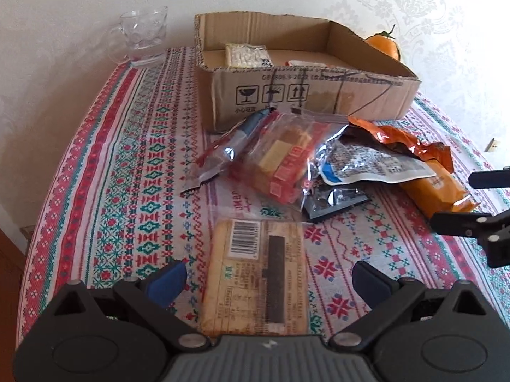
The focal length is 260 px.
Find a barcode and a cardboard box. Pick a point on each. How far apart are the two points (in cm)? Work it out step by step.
Barcode: pixel (244, 244), depth ~ 15.3 cm
Cardboard box: pixel (363, 84), depth ~ 24.0 cm
Gap across the image ~ 18.3 cm
Depth gap = 24.0 - 15.3 = 8.7 cm
Total distance = sqrt(gap across the image**2 + depth gap**2) = sqrt(18.3**2 + 8.7**2) = 20.3 cm
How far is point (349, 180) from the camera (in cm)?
19.2
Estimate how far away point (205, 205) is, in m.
0.195
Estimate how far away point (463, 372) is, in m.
0.038
